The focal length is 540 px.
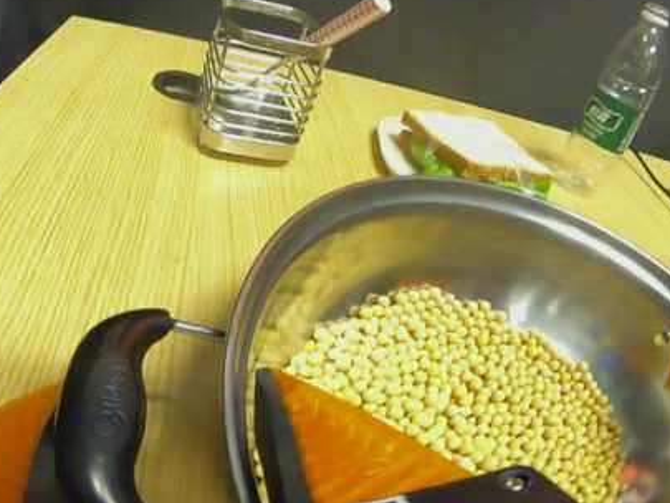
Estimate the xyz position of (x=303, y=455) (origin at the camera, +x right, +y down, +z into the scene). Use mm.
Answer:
(-3, 53, 113)

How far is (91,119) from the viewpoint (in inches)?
12.87

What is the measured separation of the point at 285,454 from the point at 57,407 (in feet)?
0.194

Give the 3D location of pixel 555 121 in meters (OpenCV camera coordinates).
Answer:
(0.376, -0.210, 0.804)

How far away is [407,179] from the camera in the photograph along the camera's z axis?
26.3cm

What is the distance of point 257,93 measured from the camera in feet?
1.139

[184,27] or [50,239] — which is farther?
[184,27]

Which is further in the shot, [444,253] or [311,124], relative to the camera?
[311,124]

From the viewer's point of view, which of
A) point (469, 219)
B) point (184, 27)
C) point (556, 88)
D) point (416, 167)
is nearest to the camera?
point (469, 219)

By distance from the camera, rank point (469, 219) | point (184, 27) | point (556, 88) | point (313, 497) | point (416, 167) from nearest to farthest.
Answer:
point (313, 497) < point (469, 219) < point (416, 167) < point (184, 27) < point (556, 88)

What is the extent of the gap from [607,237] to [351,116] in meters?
0.297

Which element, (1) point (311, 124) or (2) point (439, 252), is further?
(1) point (311, 124)

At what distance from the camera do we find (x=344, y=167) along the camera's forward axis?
0.419 m

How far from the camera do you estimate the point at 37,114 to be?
11.90 inches

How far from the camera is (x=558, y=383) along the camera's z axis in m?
0.276

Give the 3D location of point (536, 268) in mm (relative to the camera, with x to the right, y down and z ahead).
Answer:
(123, 18, 307)

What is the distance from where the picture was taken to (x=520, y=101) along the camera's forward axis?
2.524 ft

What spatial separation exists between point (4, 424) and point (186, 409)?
0.096 metres

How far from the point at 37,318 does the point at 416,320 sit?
0.183m

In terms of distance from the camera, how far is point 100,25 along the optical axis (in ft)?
1.568

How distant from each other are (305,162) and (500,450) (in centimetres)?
27.6

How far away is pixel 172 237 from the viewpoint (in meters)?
0.272

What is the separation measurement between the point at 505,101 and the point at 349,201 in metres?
0.629
